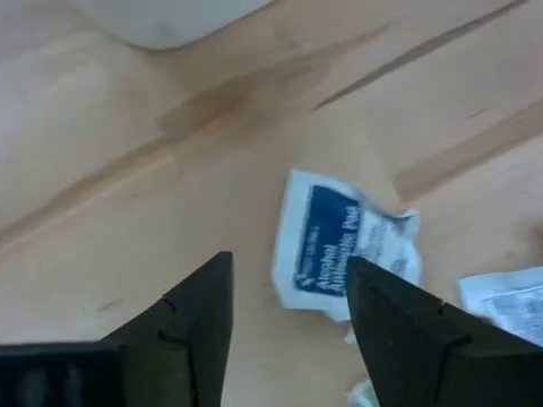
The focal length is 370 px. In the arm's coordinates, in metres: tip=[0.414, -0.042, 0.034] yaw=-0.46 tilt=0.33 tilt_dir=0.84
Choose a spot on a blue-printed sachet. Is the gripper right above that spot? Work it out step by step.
Blue-printed sachet: at (334, 244)
Where the gripper would land: (284, 260)
Offset right in the picture ≈ 0.017 m
Offset up in the picture ≈ 0.005 m
Picture right, in the arm's axes = (cos(yaw), sin(yaw)) = (cos(-0.46), sin(-0.46)) = (0.896, -0.444)
Picture up, in the arm's axes = (-sin(yaw), cos(yaw)) = (0.444, 0.896)
Move = offset right × picture right + offset up × picture up = 0.017 × (0.896, -0.444) + 0.005 × (0.444, 0.896) = (0.017, -0.003) m
Target = tip + move = (0.414, -0.042) + (0.017, -0.003) = (0.431, -0.045) m
Length of the move = √(0.017² + (-0.003)²) = 0.017 m
Lined up (within 0.02 m)? 0.017 < 0.02, so yes
